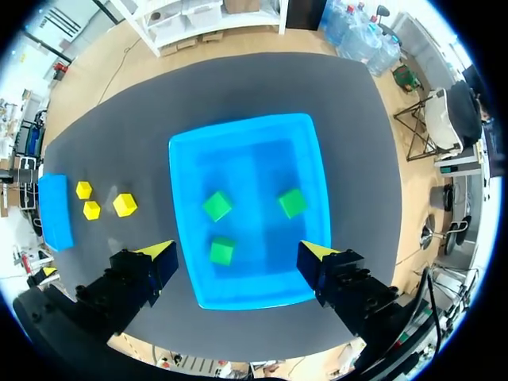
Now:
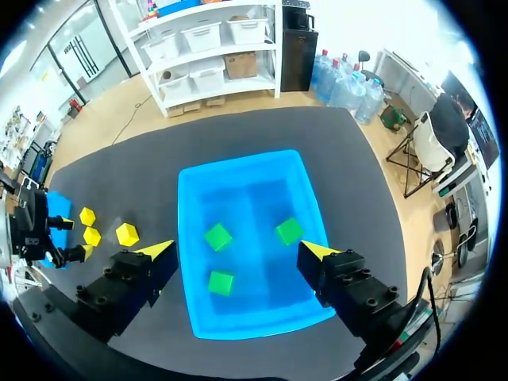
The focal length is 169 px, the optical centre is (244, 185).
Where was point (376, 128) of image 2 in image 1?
[387, 82]
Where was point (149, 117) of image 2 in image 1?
[140, 59]
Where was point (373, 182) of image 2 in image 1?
[384, 155]
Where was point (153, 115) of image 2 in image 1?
[145, 57]
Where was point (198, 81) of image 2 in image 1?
[192, 18]
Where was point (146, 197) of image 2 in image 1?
[139, 161]
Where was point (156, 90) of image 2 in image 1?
[145, 31]
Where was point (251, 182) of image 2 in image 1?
[253, 144]
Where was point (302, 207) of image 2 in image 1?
[309, 181]
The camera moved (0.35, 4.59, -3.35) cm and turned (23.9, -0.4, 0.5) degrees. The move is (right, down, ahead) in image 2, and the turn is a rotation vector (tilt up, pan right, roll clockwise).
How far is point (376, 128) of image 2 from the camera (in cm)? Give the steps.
Same point in image 1: (387, 82)
Lens distortion: too large to triangulate
Depth by eye ≈ 113.8 cm
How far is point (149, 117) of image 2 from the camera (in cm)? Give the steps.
Same point in image 1: (140, 59)
Lens distortion: too large to triangulate
Depth by eye ≈ 151.8 cm
